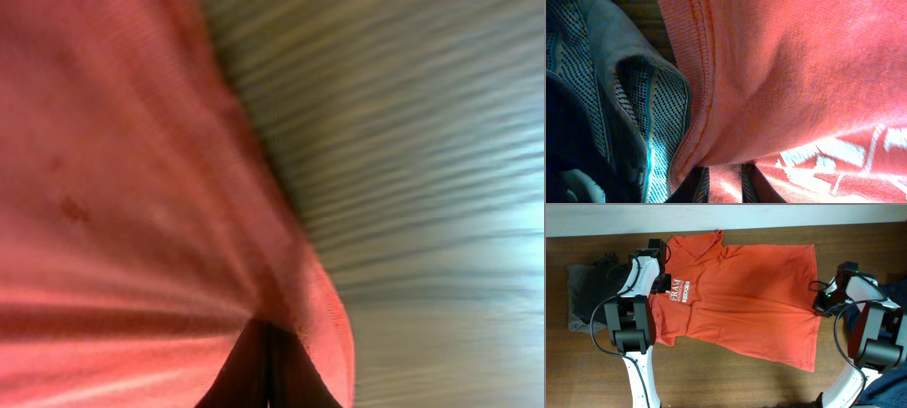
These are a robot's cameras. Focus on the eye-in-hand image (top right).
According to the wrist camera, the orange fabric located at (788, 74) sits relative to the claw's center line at 4.8 centimeters up.
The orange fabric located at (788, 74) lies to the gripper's right.
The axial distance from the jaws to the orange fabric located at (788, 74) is 0.6 centimeters.
